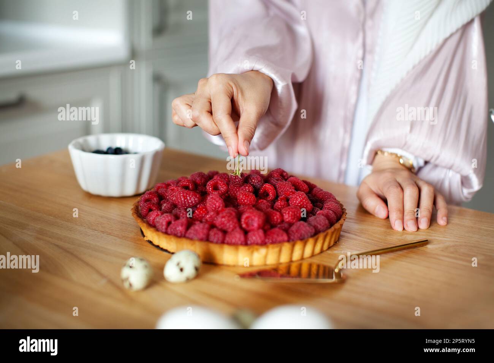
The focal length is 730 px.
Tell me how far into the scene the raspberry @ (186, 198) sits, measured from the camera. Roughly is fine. 75 cm from the camera.
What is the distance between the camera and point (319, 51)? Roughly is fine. Roughly 106 cm from the viewpoint.
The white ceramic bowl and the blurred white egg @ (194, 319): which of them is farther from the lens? The white ceramic bowl is farther.
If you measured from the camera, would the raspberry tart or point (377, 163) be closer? The raspberry tart is nearer.
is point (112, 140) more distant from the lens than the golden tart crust yes
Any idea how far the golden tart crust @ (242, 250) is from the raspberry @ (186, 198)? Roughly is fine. About 10 cm.
